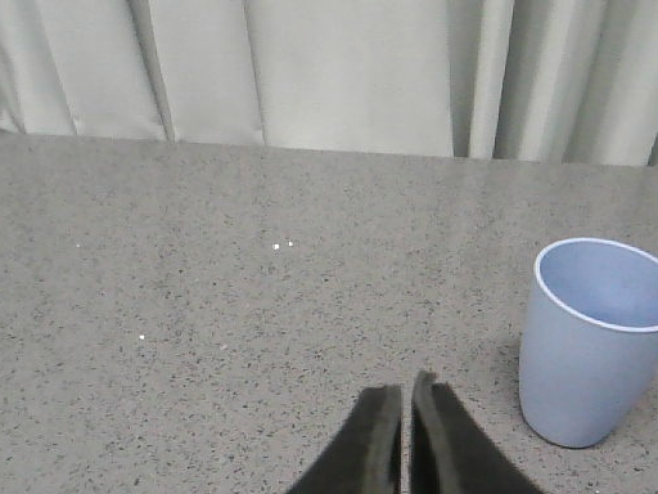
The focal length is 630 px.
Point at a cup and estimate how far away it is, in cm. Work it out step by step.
Pixel: (608, 305)
Opposite edges: (533, 427), (633, 247)
Apparent size = √((633 - 533)² + (427 - 247)²) = 206 px
Real size ≈ 11.7 cm
Distance = focal length · real size / apparent size = 630 · 11.7 / 206 = 35.8 cm
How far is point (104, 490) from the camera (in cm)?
32.2
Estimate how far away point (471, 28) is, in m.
0.600
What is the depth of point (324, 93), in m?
0.618
